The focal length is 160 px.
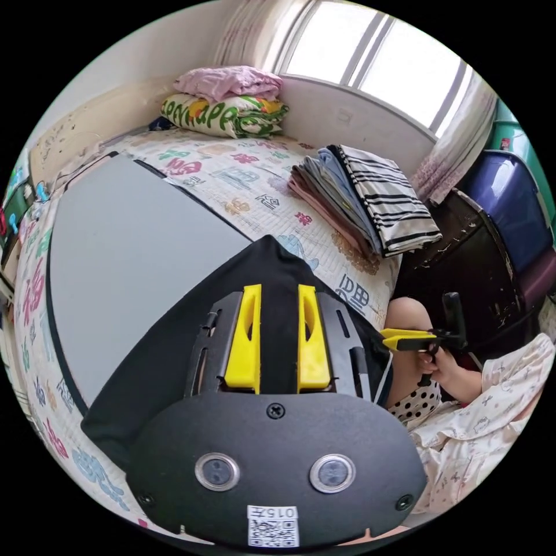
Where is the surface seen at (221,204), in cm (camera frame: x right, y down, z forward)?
(-22.0, -30.3, 55.8)

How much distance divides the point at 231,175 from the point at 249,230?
427mm

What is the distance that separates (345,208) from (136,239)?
2.580 ft

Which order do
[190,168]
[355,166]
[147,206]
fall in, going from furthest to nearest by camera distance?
1. [190,168]
2. [355,166]
3. [147,206]

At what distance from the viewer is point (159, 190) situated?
0.513 metres

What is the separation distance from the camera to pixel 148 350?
268 millimetres

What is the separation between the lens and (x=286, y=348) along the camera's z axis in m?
0.356

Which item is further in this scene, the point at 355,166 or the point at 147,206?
the point at 355,166

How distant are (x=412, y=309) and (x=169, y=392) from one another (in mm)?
789

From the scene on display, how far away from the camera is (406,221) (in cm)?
53.3

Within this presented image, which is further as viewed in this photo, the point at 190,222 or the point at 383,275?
the point at 383,275

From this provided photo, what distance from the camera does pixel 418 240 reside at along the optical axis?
54.4 cm

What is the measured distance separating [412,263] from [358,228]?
0.582m

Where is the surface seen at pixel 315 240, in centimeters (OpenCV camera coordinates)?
(13.9, -16.7, 59.5)

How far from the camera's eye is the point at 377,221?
520 millimetres

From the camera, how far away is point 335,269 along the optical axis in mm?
549

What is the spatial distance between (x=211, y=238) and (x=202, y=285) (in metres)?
0.164

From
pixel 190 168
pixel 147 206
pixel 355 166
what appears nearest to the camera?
pixel 147 206

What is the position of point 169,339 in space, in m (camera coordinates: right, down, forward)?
(-0.237, 0.120, 0.295)

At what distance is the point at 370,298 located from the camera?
53.3cm

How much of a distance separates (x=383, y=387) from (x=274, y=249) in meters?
0.527

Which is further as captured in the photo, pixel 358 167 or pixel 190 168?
pixel 190 168

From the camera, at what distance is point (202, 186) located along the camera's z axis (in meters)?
0.594
